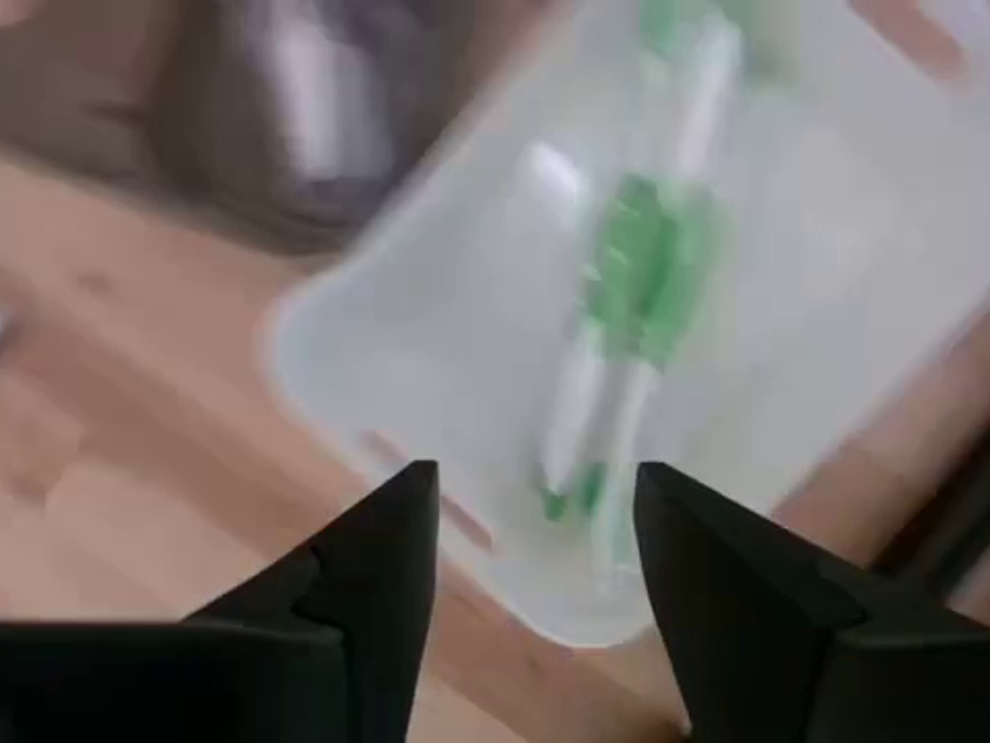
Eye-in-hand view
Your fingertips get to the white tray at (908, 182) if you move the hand 0.146 m right, 0.036 m up and 0.153 m forward.
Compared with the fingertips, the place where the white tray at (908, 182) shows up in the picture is higher.
